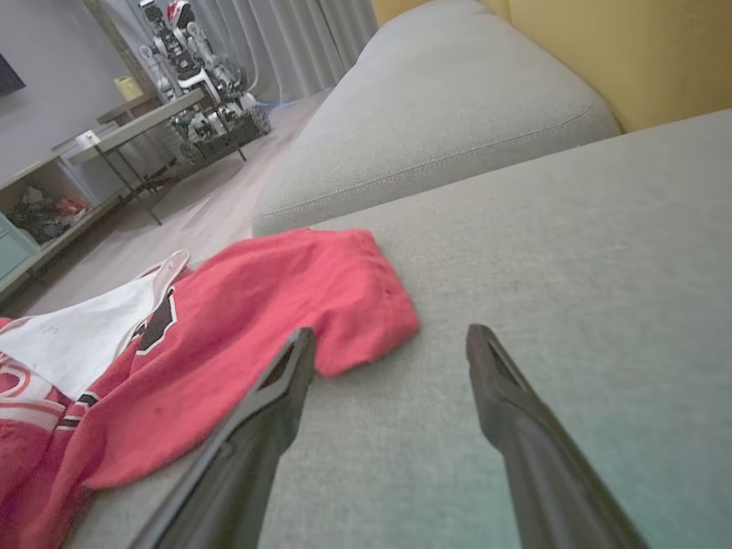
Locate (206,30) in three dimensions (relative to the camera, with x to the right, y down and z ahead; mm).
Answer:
(-1175, -1805, 2772)

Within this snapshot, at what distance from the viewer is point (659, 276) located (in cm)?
16.2

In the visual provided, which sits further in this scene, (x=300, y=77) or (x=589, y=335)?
(x=300, y=77)

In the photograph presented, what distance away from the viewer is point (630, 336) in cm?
14.7

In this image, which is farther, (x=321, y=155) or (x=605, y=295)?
(x=321, y=155)

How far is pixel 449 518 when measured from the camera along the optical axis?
0.128m

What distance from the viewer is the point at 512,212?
0.798ft

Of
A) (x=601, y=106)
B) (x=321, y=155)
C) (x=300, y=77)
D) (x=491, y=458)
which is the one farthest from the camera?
(x=300, y=77)

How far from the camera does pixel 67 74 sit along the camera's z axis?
217.0cm

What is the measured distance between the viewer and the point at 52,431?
202 millimetres

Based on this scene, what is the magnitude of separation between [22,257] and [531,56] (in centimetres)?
218.4

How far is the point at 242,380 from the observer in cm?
19.3

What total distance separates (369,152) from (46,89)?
247.6cm

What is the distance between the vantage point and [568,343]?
0.156 m

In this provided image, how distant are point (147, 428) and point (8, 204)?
2370 millimetres

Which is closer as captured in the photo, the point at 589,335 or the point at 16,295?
the point at 589,335

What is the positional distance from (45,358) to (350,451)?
0.236m

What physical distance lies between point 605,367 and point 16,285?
8.342ft

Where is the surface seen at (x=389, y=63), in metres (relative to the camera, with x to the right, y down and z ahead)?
(0.060, -0.528, 0.931)

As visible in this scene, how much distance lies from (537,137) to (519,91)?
10.0cm

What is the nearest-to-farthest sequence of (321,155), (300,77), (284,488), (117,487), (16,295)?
1. (284,488)
2. (117,487)
3. (321,155)
4. (16,295)
5. (300,77)

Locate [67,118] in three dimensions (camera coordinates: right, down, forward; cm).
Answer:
(-169.7, -88.8, 215.4)

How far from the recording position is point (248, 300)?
22.6 cm
